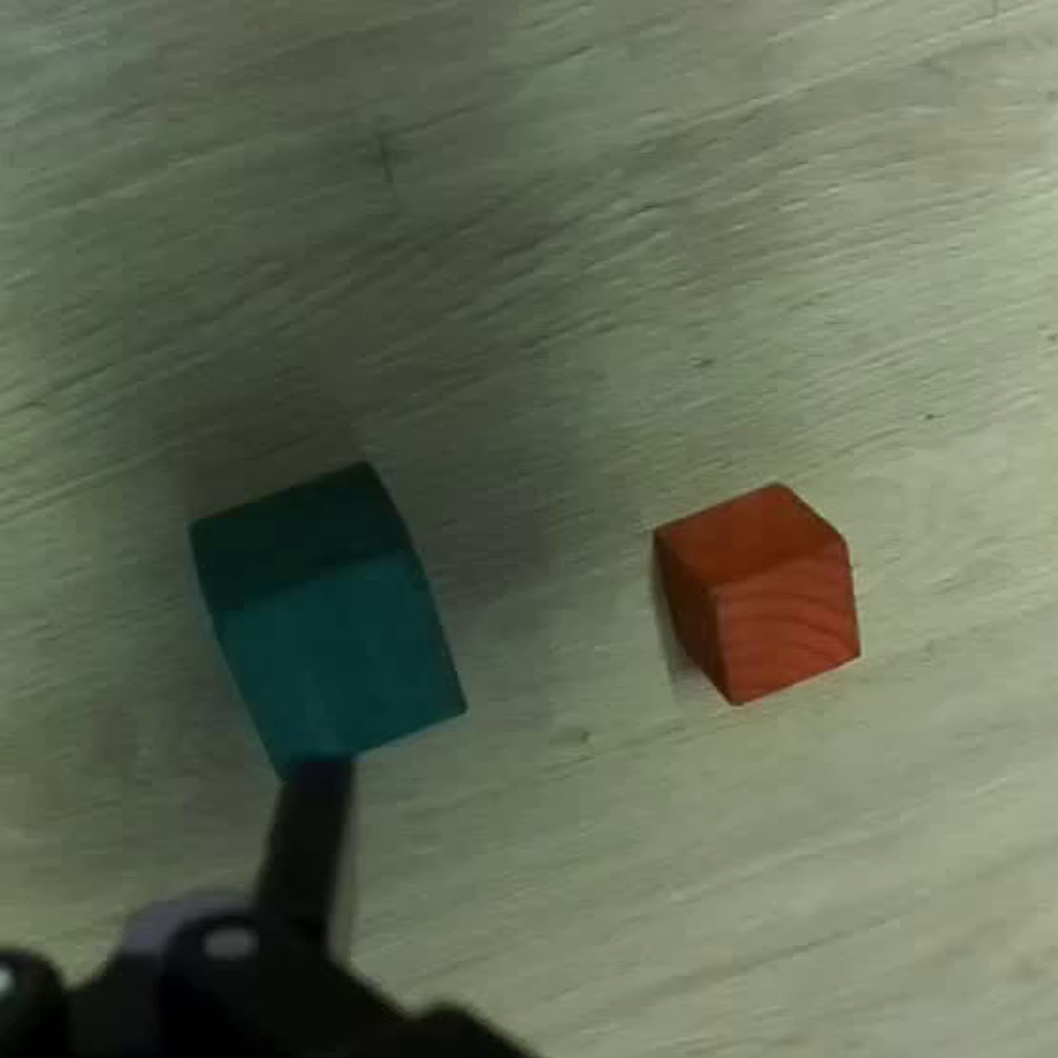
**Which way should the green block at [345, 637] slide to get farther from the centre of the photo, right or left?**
left

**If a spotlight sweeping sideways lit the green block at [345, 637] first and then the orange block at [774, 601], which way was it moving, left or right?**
right

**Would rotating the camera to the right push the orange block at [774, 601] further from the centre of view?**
no

